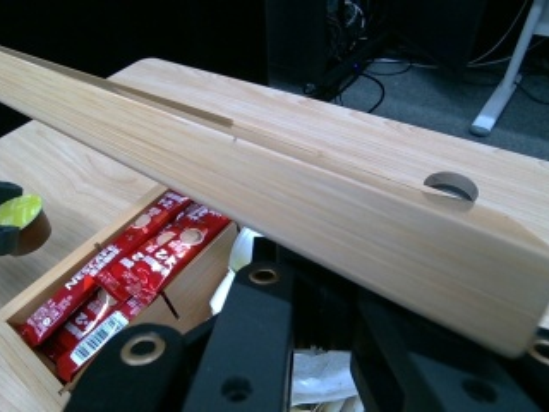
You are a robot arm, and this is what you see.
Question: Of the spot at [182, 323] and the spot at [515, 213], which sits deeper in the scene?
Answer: spot at [515, 213]

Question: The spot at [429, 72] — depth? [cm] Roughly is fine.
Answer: 180

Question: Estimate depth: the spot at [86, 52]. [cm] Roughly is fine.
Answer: 90

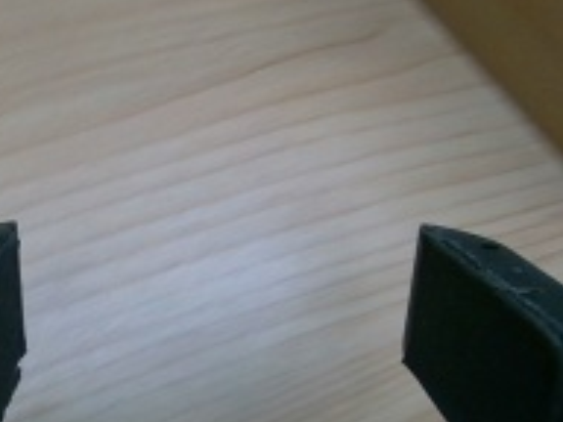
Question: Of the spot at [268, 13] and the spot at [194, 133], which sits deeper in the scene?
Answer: spot at [268, 13]

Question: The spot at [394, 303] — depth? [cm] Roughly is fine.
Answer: 15

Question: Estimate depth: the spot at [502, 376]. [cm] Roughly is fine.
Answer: 8

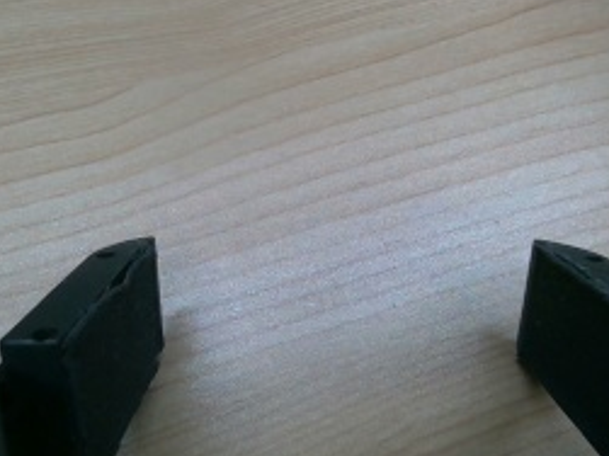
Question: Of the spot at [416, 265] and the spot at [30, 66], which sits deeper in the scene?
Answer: spot at [30, 66]

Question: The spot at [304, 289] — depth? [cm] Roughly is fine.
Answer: 11

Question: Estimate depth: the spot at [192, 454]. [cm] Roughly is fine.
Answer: 9

